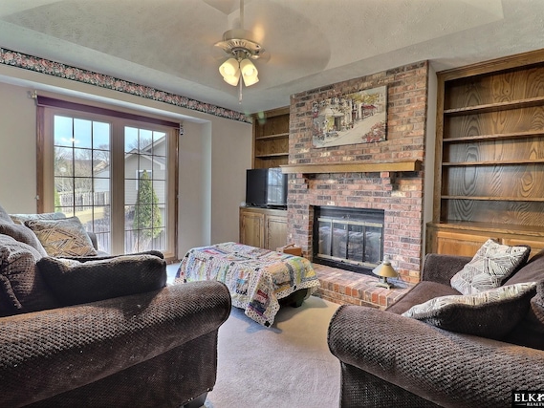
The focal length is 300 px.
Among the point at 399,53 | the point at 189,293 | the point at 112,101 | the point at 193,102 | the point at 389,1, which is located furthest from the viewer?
the point at 193,102

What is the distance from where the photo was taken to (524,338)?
100 cm

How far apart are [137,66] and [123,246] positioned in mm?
2293

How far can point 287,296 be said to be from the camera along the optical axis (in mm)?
2751

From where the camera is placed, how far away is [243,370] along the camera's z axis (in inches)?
75.1

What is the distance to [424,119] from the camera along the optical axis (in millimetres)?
3110

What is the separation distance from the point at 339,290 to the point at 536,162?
2.38 m

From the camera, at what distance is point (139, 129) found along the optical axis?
417 centimetres

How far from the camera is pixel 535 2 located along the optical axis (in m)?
2.12

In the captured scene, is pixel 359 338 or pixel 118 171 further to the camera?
pixel 118 171

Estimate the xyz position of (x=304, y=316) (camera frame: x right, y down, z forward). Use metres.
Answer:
(0.30, 1.03, 2.73)

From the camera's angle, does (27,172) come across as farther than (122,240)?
No

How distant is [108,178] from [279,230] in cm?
247

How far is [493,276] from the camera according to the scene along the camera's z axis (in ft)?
5.83

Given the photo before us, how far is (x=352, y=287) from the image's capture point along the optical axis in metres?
3.04

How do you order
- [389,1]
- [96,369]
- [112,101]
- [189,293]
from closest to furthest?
1. [96,369]
2. [189,293]
3. [389,1]
4. [112,101]

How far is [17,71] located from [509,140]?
5093mm

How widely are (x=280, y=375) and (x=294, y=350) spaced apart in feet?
1.02

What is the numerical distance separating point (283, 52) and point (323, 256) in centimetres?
251

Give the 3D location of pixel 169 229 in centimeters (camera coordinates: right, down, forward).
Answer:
(-157, 40, 461)

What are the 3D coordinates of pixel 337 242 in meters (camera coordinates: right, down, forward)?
(0.85, 0.49, 3.86)

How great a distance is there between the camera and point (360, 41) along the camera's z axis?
285 cm
